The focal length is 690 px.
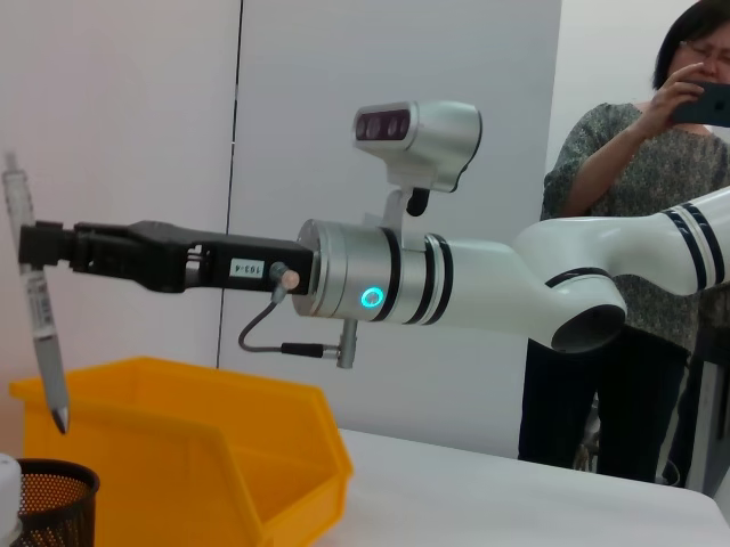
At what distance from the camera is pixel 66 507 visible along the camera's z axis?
0.346 m

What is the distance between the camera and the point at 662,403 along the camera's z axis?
1.186 m

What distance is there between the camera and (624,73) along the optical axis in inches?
71.07

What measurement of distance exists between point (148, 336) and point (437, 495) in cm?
35.7

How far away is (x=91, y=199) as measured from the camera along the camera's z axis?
0.664 meters

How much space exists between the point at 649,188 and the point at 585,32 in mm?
824

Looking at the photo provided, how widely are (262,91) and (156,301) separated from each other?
1.046 ft

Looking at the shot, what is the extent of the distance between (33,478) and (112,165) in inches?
14.54

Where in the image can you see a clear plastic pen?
[37,313]

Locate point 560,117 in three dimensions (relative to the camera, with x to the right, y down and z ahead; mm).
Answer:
(533, -418, 1837)

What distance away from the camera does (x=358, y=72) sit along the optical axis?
886mm

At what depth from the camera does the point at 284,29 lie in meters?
0.909

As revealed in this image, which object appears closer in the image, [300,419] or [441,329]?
[300,419]

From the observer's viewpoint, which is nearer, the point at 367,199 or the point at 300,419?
the point at 300,419

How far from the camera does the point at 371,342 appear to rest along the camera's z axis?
2.919 ft

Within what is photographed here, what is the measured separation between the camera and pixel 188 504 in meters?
0.450

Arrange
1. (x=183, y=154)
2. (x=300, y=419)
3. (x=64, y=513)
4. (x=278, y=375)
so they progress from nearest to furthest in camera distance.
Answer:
(x=64, y=513) → (x=300, y=419) → (x=183, y=154) → (x=278, y=375)

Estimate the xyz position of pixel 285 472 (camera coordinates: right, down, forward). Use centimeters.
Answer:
(-5.7, 15.6, 55.4)
